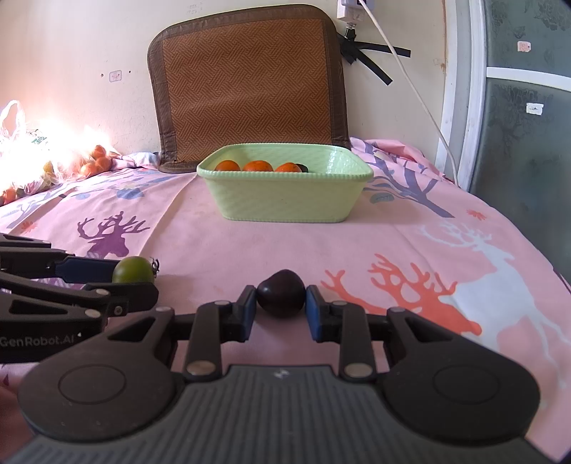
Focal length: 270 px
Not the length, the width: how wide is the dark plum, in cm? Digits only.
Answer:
2.6
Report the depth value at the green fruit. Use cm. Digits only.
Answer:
15.3
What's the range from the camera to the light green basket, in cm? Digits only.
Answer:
22.3
